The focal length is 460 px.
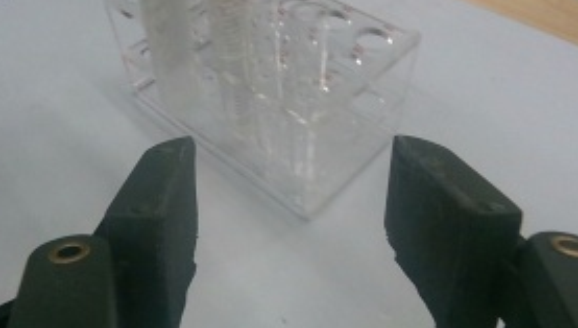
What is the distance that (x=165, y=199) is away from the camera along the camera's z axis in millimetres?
79

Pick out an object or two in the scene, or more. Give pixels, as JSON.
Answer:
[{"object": "clear rack", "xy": [307, 92]}]

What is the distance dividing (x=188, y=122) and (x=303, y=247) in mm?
110

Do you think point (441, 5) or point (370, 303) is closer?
point (370, 303)

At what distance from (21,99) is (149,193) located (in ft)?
0.886

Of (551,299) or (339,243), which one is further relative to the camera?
(339,243)

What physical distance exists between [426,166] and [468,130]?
0.207m

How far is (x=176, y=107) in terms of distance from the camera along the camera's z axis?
279 millimetres

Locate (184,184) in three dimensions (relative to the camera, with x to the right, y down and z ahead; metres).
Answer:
(-0.021, 0.004, 0.092)

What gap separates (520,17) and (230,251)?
0.323 metres

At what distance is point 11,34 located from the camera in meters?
0.342

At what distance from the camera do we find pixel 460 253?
0.078m

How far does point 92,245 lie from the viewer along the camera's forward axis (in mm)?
71

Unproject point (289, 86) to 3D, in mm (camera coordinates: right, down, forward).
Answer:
(0, -34, 200)

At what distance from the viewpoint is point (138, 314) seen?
0.253ft

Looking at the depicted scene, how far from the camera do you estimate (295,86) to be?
200 mm

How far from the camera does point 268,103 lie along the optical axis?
201 millimetres
